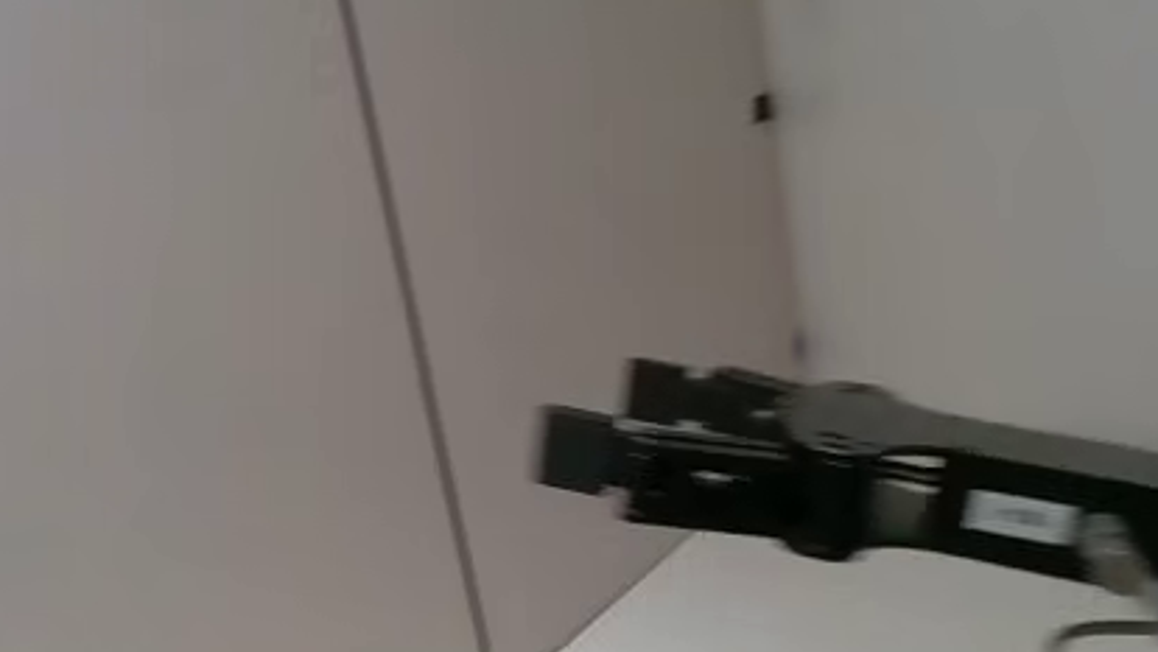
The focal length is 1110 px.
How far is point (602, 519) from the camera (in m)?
0.647
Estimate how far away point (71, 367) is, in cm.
37.0
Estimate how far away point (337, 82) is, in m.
0.461
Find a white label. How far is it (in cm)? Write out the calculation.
Pixel: (994, 513)
Edges: (965, 508), (1075, 528)
Span in pixels = sqrt((1075 - 965)^2 + (528 - 508)^2) = 112 px
Real span: about 2.5 cm
Depth = focal length * real span / span in pixels = 1110 * 2.5 / 112 = 24.8 cm
